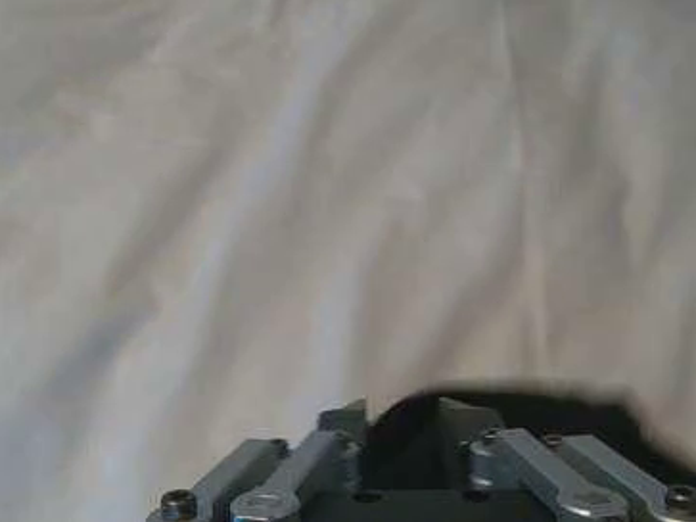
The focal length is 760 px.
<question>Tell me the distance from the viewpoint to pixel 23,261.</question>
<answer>40.5 cm or so.</answer>
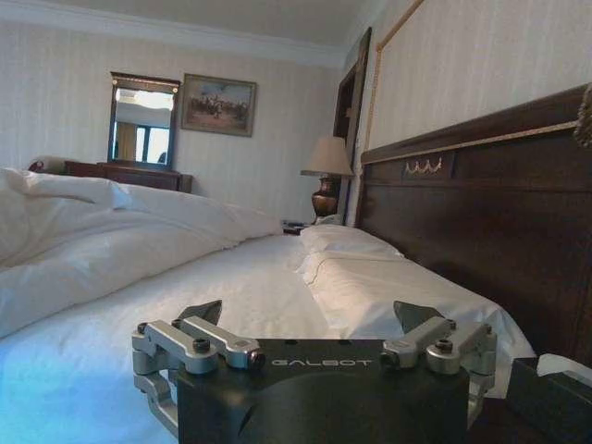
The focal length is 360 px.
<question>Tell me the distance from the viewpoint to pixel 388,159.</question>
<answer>195.0 cm or so.</answer>
